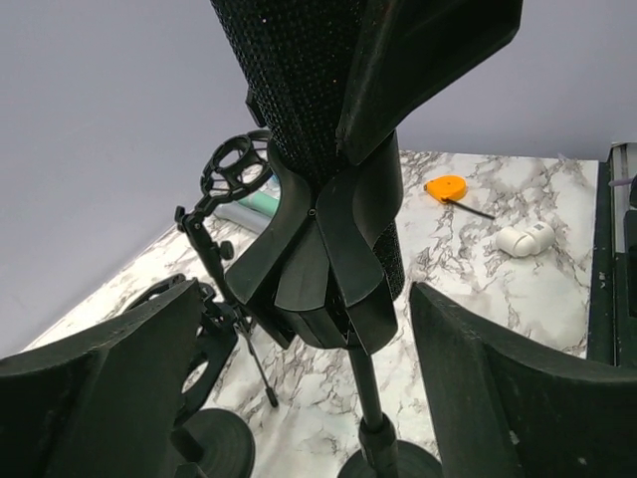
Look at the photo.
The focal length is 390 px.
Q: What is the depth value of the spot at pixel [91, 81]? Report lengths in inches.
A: 24.4 inches.
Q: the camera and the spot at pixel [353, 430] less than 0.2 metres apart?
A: no
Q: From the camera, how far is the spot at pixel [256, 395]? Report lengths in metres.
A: Roughly 0.447 metres from the viewpoint.
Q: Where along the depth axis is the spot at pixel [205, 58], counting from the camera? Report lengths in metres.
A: Looks like 0.804 metres.
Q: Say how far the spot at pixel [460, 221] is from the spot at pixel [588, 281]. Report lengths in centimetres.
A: I'd say 19.5 centimetres.
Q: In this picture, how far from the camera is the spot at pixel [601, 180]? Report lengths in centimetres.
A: Maybe 62.3 centimetres.
